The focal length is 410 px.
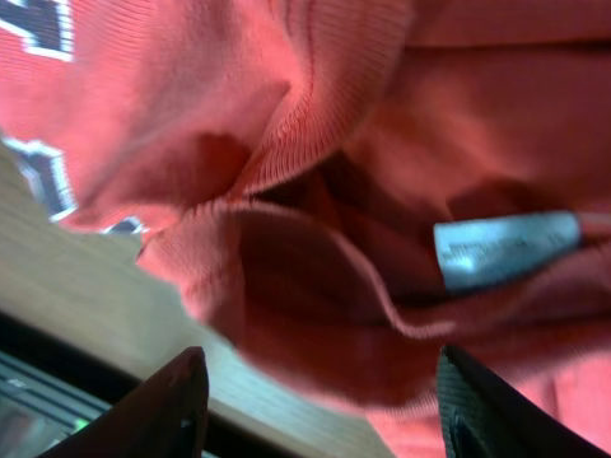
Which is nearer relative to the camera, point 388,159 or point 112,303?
point 388,159

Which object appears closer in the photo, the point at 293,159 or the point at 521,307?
the point at 293,159

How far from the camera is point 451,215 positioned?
142 millimetres

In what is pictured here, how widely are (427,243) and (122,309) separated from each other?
175 millimetres

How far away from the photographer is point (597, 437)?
0.143 m

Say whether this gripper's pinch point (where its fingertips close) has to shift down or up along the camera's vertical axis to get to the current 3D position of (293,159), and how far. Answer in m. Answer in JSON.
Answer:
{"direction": "up", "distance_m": 0.051}

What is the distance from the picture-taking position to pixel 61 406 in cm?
27.7

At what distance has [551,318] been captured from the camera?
13.1 centimetres

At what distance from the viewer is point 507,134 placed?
0.124 m

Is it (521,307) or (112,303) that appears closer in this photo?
(521,307)

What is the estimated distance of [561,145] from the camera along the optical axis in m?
0.123

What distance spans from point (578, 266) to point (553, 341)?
0.99 inches

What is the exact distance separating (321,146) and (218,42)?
0.036m

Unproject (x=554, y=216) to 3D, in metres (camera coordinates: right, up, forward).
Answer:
(0.081, 0.004, 0.132)

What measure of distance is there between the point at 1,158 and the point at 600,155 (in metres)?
0.248

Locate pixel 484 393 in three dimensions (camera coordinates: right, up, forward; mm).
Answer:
(30, -28, 69)

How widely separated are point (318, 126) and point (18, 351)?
271mm

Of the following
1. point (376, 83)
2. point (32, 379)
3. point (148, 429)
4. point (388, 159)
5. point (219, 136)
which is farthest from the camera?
point (32, 379)

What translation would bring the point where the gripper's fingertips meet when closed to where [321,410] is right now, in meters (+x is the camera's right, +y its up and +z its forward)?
(0.006, -0.068, 0.138)

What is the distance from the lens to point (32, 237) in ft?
0.732

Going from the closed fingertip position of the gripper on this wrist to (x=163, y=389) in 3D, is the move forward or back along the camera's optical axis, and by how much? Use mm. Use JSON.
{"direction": "back", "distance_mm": 22}

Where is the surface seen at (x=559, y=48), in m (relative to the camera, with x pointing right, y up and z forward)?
(0.072, 0.051, 0.113)

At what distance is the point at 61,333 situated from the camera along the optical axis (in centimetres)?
26.3

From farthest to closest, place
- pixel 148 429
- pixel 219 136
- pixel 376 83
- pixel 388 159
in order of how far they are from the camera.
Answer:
pixel 388 159 → pixel 219 136 → pixel 376 83 → pixel 148 429

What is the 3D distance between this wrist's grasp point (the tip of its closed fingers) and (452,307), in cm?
6.1

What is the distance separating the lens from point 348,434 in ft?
0.785

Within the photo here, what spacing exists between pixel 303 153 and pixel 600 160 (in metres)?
0.094
